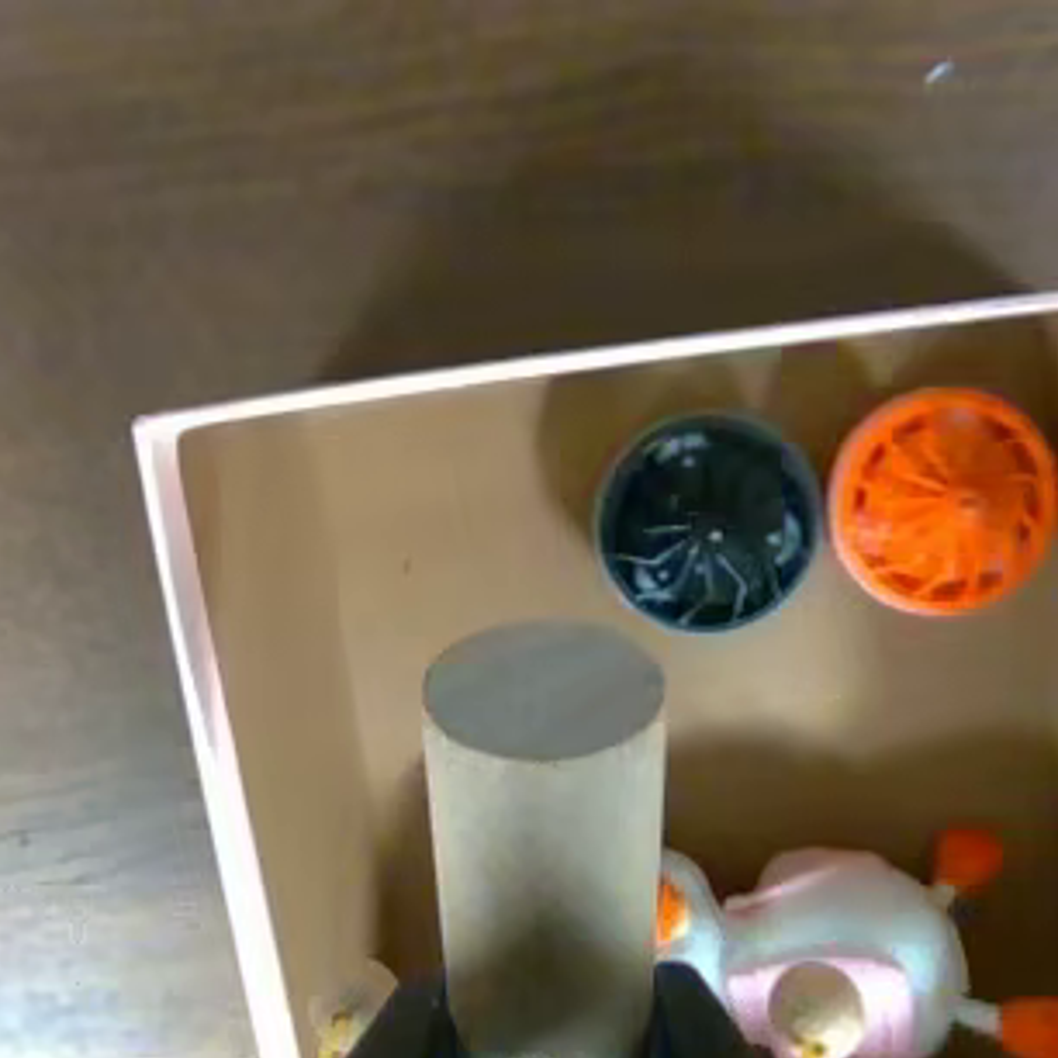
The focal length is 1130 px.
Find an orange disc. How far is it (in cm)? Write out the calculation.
Pixel: (949, 468)
Endpoints: (943, 388), (943, 613)
Apparent size = 613 - 388 = 225 px
Real size ≈ 5.1 cm
Depth = focal length × real size / apparent size = 1130 × 5.1 / 225 = 25.6 cm
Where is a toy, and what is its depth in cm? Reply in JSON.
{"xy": [824, 952], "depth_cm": 25.9}
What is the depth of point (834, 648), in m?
0.288
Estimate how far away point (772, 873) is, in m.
0.287
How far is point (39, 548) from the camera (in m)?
0.289
